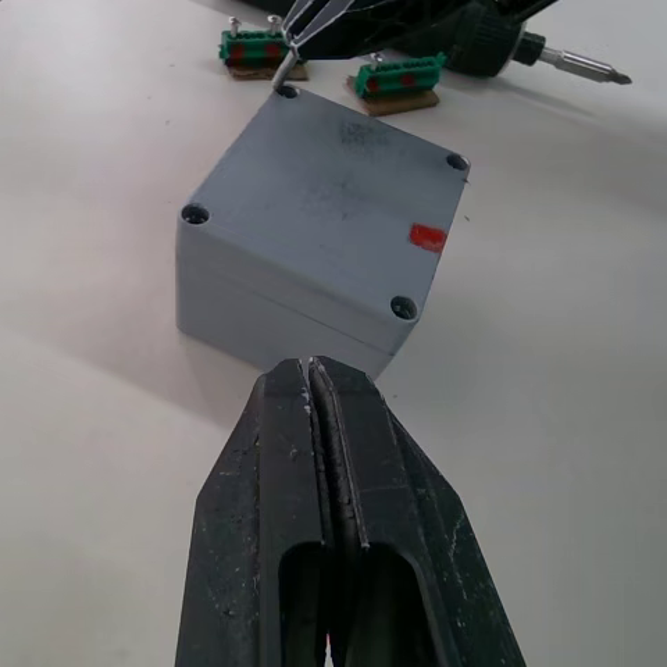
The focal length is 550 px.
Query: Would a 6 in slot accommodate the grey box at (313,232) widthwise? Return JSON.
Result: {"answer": true}
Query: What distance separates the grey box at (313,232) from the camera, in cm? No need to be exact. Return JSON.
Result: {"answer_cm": 14}
